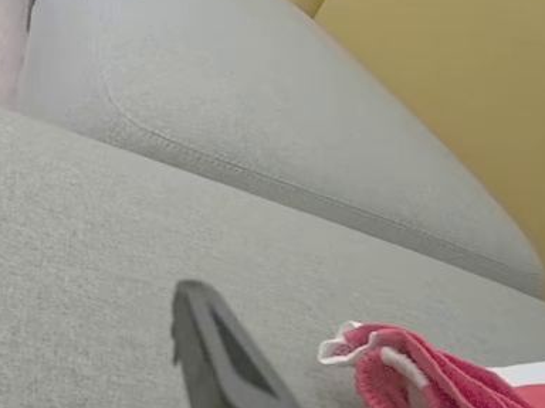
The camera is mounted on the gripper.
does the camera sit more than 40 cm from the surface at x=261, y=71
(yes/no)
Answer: Yes
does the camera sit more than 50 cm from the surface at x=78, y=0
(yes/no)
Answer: Yes
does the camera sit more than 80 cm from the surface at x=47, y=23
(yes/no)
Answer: Yes
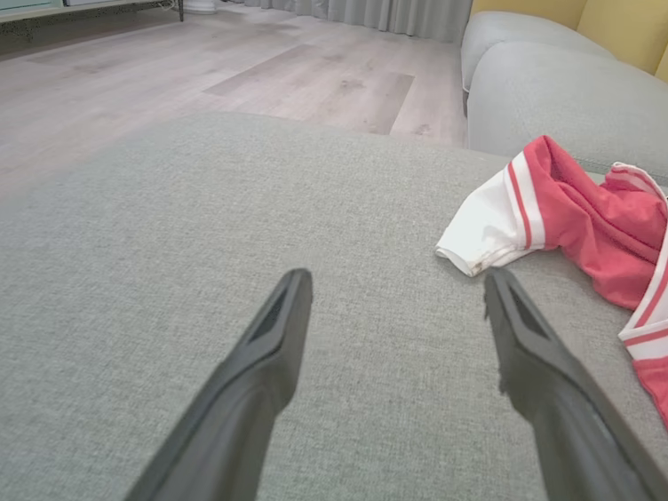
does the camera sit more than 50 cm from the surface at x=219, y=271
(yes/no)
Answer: No
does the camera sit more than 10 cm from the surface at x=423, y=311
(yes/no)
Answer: Yes
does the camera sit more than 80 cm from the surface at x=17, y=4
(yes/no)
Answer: Yes
